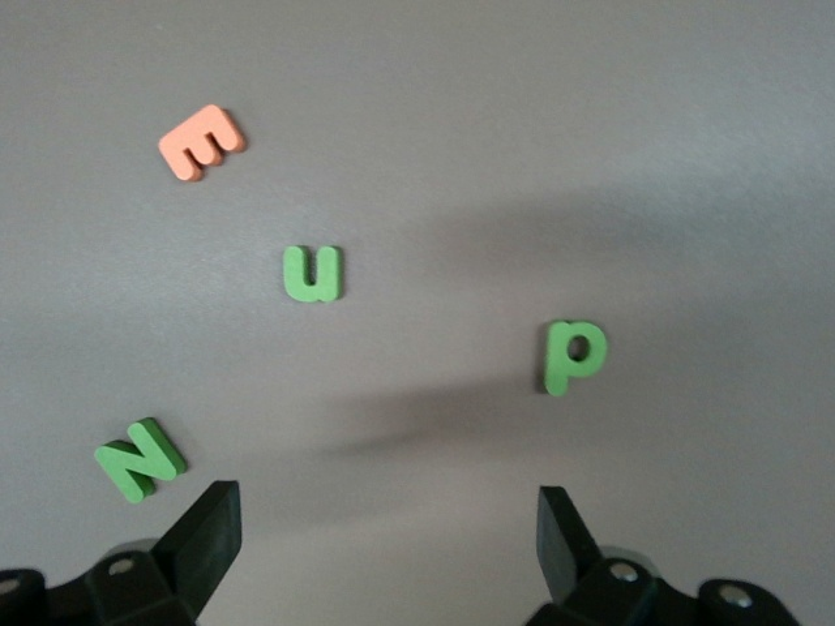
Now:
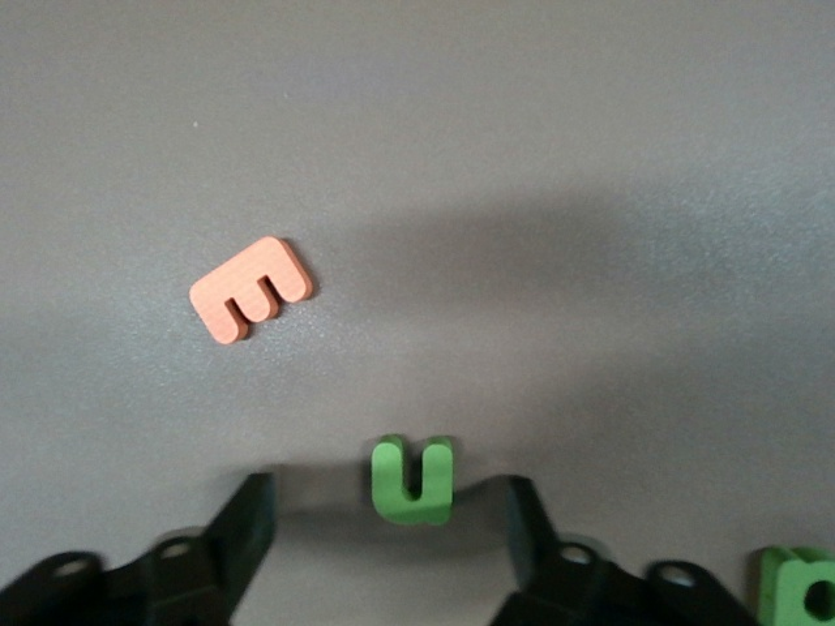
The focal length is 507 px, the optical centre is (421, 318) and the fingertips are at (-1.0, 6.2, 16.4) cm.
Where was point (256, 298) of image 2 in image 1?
[204, 147]
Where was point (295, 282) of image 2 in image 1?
[231, 138]
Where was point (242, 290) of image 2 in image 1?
[194, 142]
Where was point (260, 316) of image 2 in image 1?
[207, 160]
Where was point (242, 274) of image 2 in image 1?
[193, 131]
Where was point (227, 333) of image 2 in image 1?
[185, 172]
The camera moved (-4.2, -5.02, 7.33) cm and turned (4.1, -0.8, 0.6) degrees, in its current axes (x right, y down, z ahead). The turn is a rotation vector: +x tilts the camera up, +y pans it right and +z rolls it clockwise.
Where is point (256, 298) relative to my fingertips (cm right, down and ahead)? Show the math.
In image 1: (204, 147)
Lens distortion: small
Without the rotation = (204, 147) rotated by (-4.1, 0.8, -0.6) degrees = (215, 190)
Disparity in y = 190 - 298 = -108 px
Pixels from centre = 190 - 318 = -128 px
Depth = (focal length * move down - pixels from centre * move ahead) / disparity = (507 * (-5.02) - (-128) * 7.33) / (-108) = (-2545.14 - (-938.24)) / (-108) = -1606.9 / (-108) = 14.9 cm
Right of the camera = (x - centre x) * depth / focal length = (256 - 421) * 14.9 / 507 = -4.8 cm
Down from the camera = (y - centre y) * depth / focal length = (298 - 318) * 14.9 / 507 = -0.6 cm
From the fingertips = (right, down, depth) - fingertips = (-4.8, -0.6, 14.9) - (-1.0, 6.2, 16.4) = (-3.8, -6.8, -1.5) cm
If I closed now, would that point be between the fingertips? no
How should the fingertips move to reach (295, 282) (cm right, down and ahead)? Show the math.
In image 1: (231, 138)
Lens distortion: small
Without the rotation = (231, 138) rotated by (-4.1, 0.8, -0.6) degrees = (241, 181)
Disparity in y = 181 - 282 = -101 px
Pixels from centre = 181 - 318 = -137 px
Depth = (focal length * move down - pixels from centre * move ahead) / disparity = (507 * (-5.02) - (-137) * 7.33) / (-101) = (-2545.14 - (-1004.21)) / (-101) = -1540.93 / (-101) = 15.3 cm
Right of the camera = (x - centre x) * depth / focal length = (295 - 421) * 15.3 / 507 = -3.8 cm
Down from the camera = (y - centre y) * depth / focal length = (282 - 318) * 15.3 / 507 = -1.1 cm
From the fingertips = (right, down, depth) - fingertips = (-3.8, -1.1, 15.3) - (-1.0, 6.2, 16.4) = (-2.8, -7.3, -1.1) cm
If I closed now, would that point be between the fingertips? no
